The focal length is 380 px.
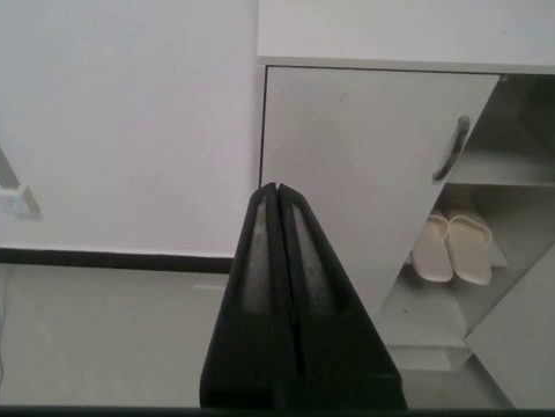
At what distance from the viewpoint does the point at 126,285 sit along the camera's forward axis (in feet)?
3.036

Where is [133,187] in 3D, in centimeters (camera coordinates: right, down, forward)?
(-30.2, -4.4, 77.0)

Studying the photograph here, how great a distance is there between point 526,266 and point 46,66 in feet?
2.762

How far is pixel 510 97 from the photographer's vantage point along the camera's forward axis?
0.658 metres

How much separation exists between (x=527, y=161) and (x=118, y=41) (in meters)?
0.638

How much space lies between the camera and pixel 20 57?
1.876ft

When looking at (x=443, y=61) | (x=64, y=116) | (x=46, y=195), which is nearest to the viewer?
(x=443, y=61)

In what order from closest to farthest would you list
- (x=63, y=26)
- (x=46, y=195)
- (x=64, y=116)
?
(x=63, y=26), (x=64, y=116), (x=46, y=195)

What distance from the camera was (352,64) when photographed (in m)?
0.337

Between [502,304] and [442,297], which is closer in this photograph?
[502,304]

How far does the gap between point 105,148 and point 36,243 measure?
15.25 inches

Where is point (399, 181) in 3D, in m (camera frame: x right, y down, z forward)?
(0.139, -0.031, 0.448)

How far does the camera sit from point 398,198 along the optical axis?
1.539 ft

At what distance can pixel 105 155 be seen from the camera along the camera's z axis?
2.336 ft

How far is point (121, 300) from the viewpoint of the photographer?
35.38 inches

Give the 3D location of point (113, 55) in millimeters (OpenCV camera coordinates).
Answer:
(-259, -242, 578)

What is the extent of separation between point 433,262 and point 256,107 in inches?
17.72

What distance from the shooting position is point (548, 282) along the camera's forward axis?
1.927 feet

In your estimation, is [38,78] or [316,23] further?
[38,78]

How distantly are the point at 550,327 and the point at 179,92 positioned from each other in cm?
68.6

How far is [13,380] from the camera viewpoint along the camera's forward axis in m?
0.752

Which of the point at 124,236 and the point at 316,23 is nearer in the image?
the point at 316,23

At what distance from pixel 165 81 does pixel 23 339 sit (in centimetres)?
67.6
